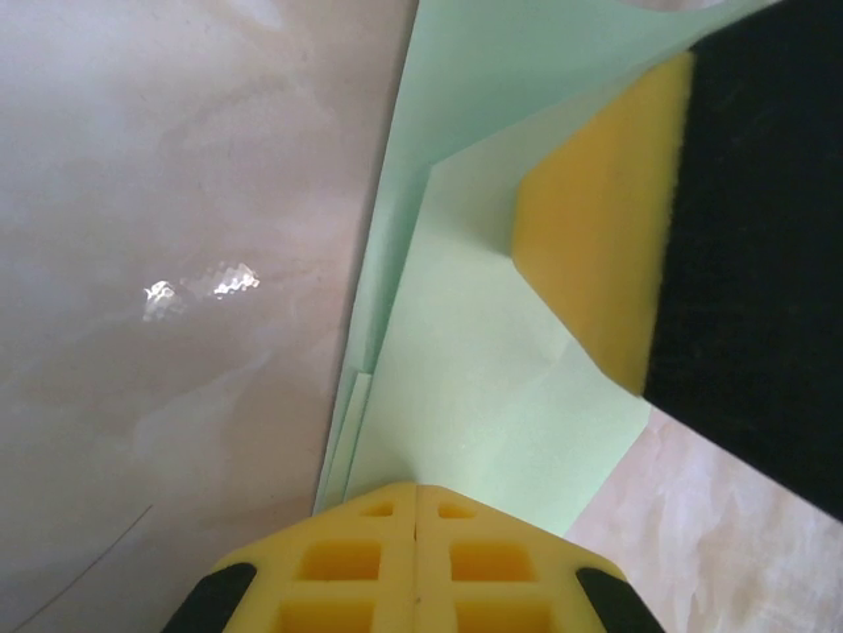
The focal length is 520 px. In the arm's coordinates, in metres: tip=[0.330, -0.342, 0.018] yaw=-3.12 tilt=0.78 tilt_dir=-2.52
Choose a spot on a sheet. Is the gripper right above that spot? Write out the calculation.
Sheet: at (488, 383)
Where the gripper would land: (406, 504)
Error right in the picture ≈ 0.019 m
Error up in the picture ≈ 0.022 m
Picture right, in the arm's axes = (cos(yaw), sin(yaw)) = (cos(-3.12), sin(-3.12)) = (-1.000, -0.022)
Picture up, in the arm's axes = (-sin(yaw), cos(yaw)) = (0.022, -1.000)
Move = error right × picture right + error up × picture up = 0.019 × (-1.000, -0.022) + 0.022 × (0.022, -1.000) = (-0.019, -0.022) m
Goal = tip + move = (0.330, -0.342) + (-0.019, -0.022) = (0.311, -0.364) m
Distance to move = √((-0.019)² + (-0.022)²) = 0.029 m
Lined up (within 0.02 m)? 0.029 ≥ 0.02, so no
